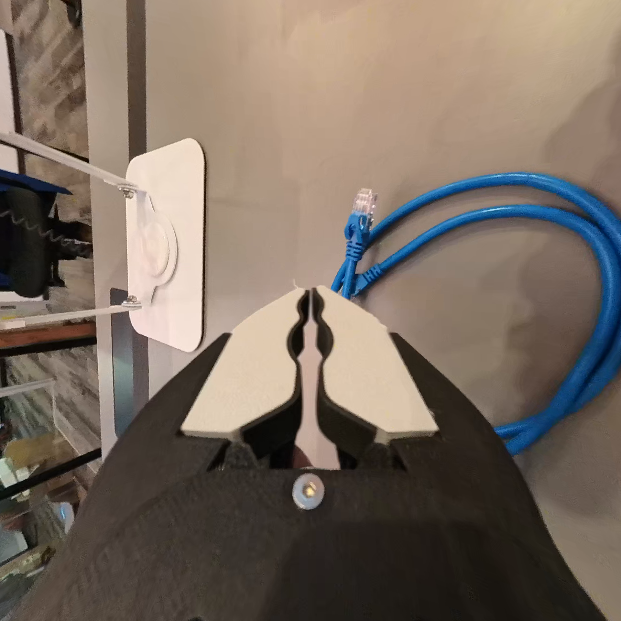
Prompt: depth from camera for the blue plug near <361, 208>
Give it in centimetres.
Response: ~15.1 centimetres

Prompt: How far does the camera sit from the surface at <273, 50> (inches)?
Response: ~8.1 inches

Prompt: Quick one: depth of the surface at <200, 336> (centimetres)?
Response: ~28.5 centimetres

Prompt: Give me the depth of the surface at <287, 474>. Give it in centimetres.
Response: ~5.1 centimetres

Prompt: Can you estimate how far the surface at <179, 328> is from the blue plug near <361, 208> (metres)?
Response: ~0.254 metres

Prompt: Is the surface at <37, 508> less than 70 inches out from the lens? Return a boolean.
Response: False

